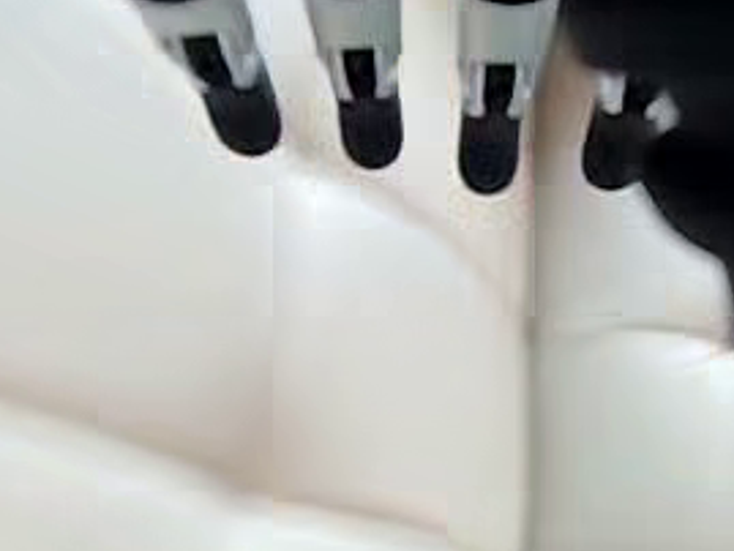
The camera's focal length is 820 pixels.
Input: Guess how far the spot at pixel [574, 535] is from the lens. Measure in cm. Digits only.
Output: 54.8
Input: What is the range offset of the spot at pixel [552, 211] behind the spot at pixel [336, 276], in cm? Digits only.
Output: 24.7
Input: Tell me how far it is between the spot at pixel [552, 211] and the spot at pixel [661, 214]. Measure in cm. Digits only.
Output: 60.9
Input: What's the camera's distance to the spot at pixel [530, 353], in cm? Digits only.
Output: 61.3
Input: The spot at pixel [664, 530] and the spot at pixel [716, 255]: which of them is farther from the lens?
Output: spot at pixel [664, 530]
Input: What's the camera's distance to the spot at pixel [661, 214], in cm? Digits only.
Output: 7.0
